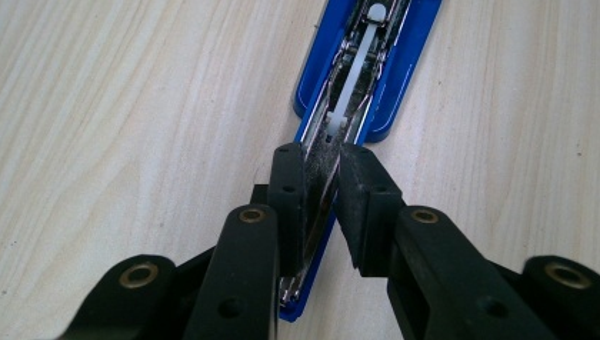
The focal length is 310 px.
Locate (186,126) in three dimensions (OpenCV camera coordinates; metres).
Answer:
(-0.056, -0.022, 0.154)

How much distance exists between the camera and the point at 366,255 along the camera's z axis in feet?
0.271

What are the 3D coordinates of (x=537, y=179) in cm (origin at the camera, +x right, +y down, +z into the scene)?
(11.4, 0.4, 14.8)

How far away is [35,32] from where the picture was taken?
0.168m

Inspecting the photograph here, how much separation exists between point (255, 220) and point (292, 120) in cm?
8.9

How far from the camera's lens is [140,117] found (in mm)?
155

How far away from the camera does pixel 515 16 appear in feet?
0.561

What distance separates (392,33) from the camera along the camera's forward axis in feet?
0.436

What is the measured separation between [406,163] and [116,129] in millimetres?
144

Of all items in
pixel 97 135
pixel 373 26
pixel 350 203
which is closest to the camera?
pixel 350 203

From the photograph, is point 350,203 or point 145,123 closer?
point 350,203

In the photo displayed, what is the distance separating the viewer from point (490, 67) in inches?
6.41

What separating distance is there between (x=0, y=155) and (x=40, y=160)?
2.0cm

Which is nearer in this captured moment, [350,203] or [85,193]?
[350,203]

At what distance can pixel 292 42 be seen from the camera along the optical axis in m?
0.166

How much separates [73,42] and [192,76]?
0.070 m

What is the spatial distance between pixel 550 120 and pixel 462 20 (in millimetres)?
70

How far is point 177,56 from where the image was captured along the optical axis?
0.537ft

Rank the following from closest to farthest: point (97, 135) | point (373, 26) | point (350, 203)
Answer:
point (350, 203)
point (373, 26)
point (97, 135)

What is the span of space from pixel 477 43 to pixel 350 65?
0.095 meters

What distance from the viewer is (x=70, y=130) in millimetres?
153

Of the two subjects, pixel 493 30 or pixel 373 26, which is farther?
pixel 493 30

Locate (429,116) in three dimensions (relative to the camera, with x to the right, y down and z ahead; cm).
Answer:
(6.5, -2.7, 15.5)
